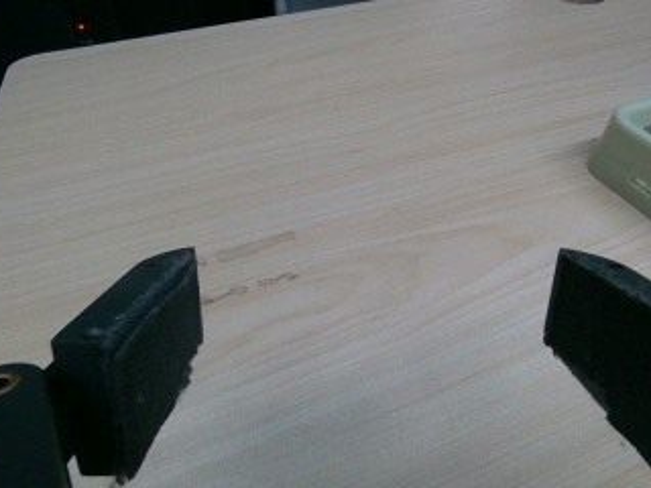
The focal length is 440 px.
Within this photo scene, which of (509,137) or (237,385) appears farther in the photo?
(509,137)

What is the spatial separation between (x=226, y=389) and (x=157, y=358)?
93mm

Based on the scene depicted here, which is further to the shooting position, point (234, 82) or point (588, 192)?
point (234, 82)

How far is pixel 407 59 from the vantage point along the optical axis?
1.163 feet

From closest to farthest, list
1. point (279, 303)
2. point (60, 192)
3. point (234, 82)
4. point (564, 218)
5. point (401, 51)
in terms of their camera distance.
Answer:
point (279, 303) → point (564, 218) → point (60, 192) → point (234, 82) → point (401, 51)

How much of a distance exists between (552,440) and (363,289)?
9.0 centimetres

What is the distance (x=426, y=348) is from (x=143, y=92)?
0.283 meters

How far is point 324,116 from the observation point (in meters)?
0.297

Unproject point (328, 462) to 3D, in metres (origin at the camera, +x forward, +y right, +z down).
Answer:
(0.145, 0.001, 0.072)

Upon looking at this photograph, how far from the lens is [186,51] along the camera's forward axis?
381 mm

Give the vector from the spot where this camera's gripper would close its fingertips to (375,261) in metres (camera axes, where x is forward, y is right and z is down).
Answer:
(0.093, 0.011, 0.002)

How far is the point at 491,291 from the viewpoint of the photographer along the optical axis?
0.624ft

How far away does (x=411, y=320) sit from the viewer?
0.597 feet

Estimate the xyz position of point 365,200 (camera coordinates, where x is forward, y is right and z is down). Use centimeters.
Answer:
(23.6, 2.1, -2.3)

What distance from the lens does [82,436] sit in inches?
2.67

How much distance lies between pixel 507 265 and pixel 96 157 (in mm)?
245

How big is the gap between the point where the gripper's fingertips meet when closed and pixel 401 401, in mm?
69

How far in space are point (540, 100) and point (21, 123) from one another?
1.185 feet

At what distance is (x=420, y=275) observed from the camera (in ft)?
0.651

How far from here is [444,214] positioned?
22.6 centimetres

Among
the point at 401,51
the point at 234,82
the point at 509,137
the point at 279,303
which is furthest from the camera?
the point at 401,51

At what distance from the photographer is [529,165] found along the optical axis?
0.252 meters

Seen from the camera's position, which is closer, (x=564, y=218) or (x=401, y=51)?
(x=564, y=218)

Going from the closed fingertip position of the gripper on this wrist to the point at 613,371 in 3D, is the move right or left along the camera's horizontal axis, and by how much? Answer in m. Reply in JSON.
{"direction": "right", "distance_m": 0.040}

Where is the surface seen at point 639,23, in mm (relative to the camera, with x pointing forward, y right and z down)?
(392, 287, -201)

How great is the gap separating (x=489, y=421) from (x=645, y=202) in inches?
5.82

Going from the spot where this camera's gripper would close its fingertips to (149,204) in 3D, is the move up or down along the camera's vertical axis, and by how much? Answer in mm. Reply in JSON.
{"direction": "up", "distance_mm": 28}
